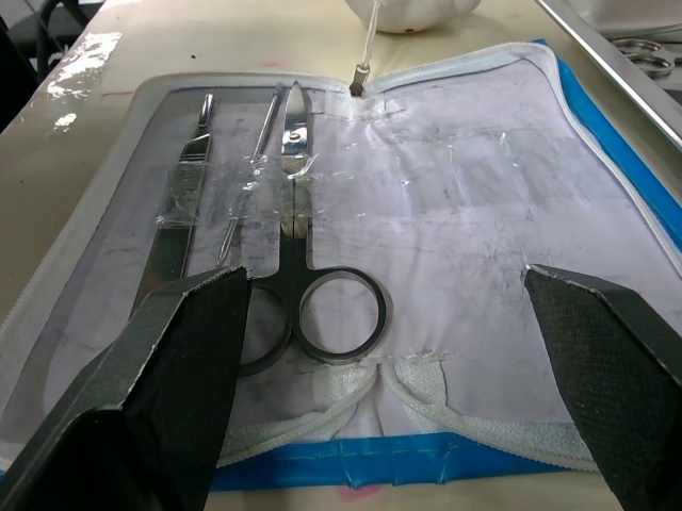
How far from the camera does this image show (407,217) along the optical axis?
0.386 ft

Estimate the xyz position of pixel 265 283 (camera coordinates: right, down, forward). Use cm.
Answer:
(-1.9, 0.8, 10.5)

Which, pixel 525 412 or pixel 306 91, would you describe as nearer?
pixel 525 412

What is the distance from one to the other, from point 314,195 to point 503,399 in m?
0.076

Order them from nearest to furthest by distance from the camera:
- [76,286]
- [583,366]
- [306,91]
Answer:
[583,366]
[76,286]
[306,91]

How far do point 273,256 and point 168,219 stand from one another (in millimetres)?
35

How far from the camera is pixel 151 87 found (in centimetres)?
16.8

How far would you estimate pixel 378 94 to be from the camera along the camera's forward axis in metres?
0.167

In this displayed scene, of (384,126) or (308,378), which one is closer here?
(308,378)

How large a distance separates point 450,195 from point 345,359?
5.9 cm

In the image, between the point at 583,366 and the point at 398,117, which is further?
the point at 398,117

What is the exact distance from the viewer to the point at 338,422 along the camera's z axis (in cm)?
8.4

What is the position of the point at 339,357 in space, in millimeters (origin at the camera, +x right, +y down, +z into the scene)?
(-1, 24, 93)

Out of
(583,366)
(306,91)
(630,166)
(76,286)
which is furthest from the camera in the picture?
(306,91)

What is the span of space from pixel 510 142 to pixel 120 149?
0.133m

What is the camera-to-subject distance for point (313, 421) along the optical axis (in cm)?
8.5

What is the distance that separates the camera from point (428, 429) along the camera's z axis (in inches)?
3.28

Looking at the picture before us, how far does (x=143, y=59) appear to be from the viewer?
222 mm

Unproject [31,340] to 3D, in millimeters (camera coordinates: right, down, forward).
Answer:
(-69, 20, 91)

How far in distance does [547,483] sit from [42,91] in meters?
0.252

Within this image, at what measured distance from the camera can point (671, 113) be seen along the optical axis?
13.3 cm

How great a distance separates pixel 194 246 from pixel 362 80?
0.331ft

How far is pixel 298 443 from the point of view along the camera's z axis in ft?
0.273
